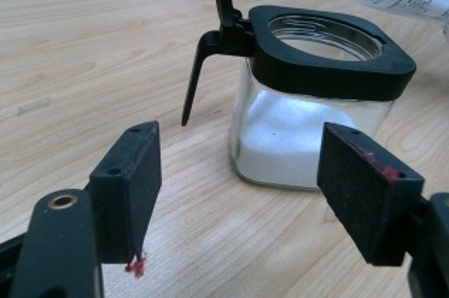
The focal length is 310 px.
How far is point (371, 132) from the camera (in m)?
0.15
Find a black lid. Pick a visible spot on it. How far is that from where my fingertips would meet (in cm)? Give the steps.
Where the fingertips would meet: pixel (236, 148), depth ≈ 11.4 cm
Black lid: pixel (297, 73), depth ≈ 12.7 cm
Forward = object depth - fingertip depth = 12.7 - 11.4 = 1.3 cm
Right of the fingertips ≈ 2.6 cm
Down from the fingertips ≈ -3.0 cm
Total distance = sqrt(forward^2 + right^2 + down^2) = sqrt(1.3^2 + 2.6^2 + (-3.0)^2) = 4.2 cm
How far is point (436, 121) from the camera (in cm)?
25.2
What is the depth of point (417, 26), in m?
0.44
